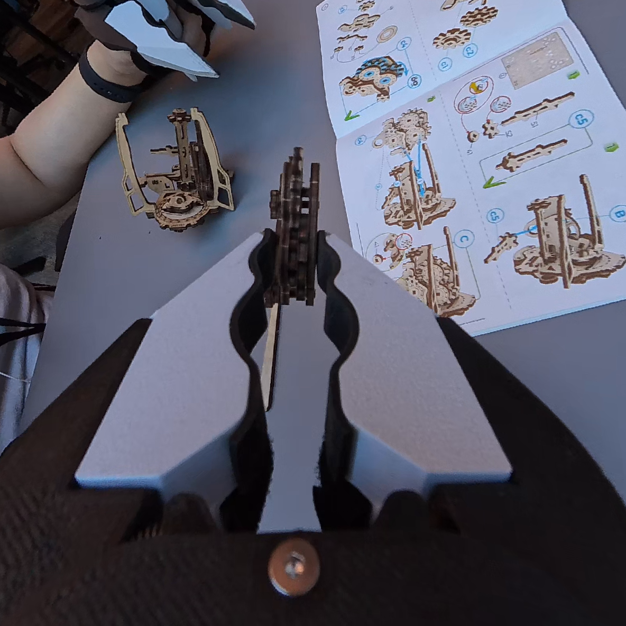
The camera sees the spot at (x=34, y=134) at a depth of forty-seven centimetres.
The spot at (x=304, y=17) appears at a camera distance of thirty-four centimetres.
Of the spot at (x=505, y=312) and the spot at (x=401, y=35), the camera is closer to the spot at (x=505, y=312).
